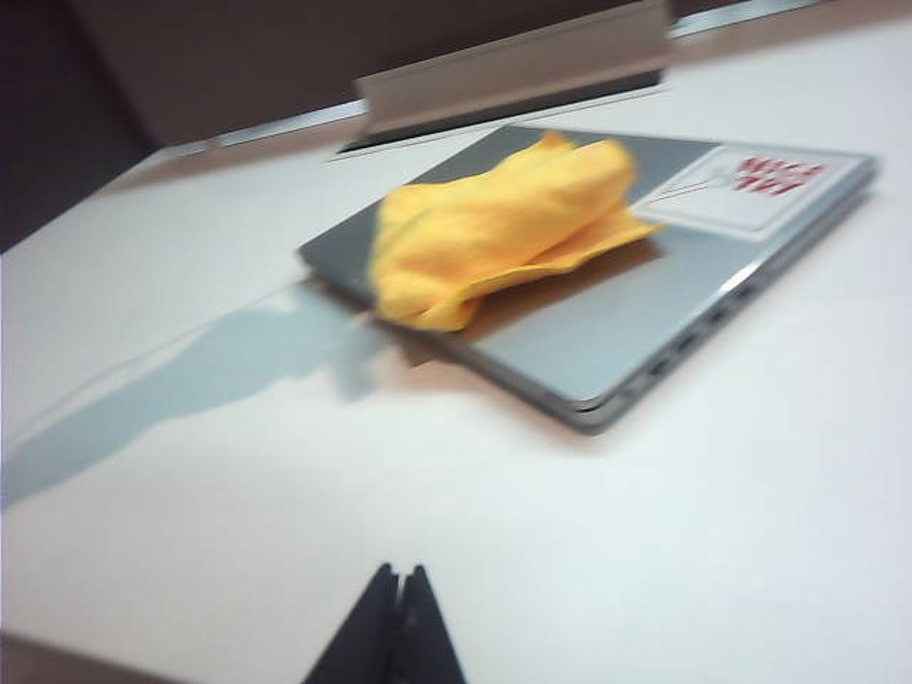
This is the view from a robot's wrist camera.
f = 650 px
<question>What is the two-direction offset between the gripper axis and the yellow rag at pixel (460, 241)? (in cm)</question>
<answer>0.2 cm right, 5.1 cm down</answer>
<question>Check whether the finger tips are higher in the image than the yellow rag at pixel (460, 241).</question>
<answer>no</answer>
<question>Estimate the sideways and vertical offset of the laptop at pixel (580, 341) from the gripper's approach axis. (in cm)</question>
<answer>5.9 cm right, 7.7 cm down</answer>
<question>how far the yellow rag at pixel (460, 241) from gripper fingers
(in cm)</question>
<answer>about 25.8 cm</answer>
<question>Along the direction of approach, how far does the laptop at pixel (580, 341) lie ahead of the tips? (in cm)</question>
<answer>about 19.7 cm</answer>
